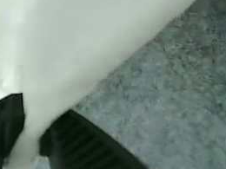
Q1. Depth-wise, which is further back, point x=170, y=92 or point x=42, y=115? Return JSON.
A1. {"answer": "point x=170, y=92"}

Q2. What's the distance from my viewpoint to point x=194, y=146? (Unit: millimeters) Return JSON.
A2. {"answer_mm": 280}

Q3. Camera distance of point x=179, y=142? (Unit: millimeters) Return JSON.
A3. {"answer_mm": 281}

Q4. If I'm looking through this camera, how far away is point x=208, y=115? (Unit: millimeters) Return JSON.
A4. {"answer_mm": 274}

Q5. Can you measure point x=218, y=10 to point x=223, y=110? (Unit: millimeters) Return JSON.
A5. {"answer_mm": 65}

Q6. the depth at point x=223, y=110? (Unit: millimeters) Return JSON.
A6. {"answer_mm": 272}

Q7. how far away is point x=218, y=10 from the camera in this shot
(Unit: millimeters) Return JSON.
A7. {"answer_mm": 259}

